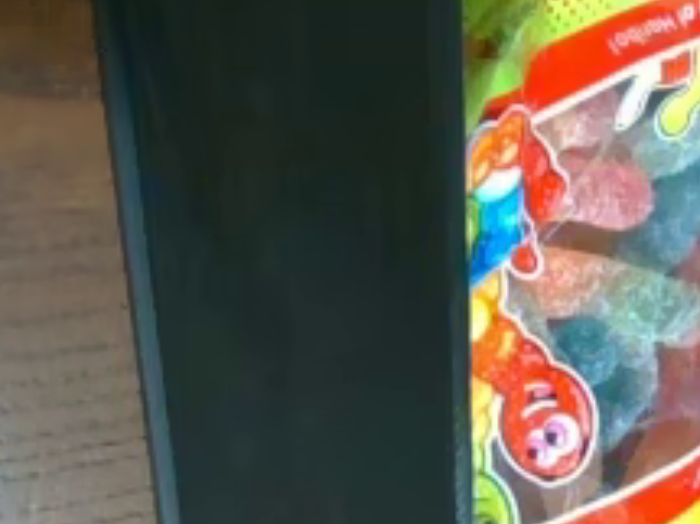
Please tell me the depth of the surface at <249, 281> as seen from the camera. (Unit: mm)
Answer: 132
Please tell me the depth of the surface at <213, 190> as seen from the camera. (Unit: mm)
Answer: 135
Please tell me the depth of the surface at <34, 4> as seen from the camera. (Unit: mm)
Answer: 144
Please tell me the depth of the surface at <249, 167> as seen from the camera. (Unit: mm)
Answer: 127
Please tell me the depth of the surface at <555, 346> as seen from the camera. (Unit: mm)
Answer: 160
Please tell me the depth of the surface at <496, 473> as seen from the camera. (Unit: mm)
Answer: 158
